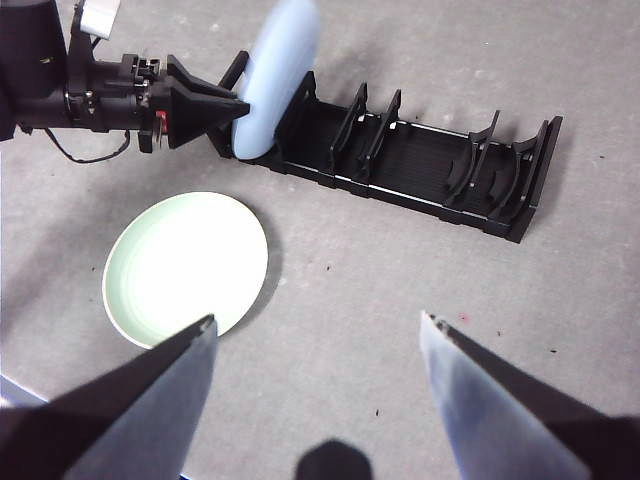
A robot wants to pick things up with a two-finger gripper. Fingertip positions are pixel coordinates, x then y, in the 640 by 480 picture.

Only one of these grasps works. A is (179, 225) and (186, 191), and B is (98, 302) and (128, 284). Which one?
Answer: B

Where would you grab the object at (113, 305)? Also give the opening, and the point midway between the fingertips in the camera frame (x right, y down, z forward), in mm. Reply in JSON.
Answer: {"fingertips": [[100, 289], [127, 279]], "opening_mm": 34, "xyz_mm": [-260, 56, 551]}

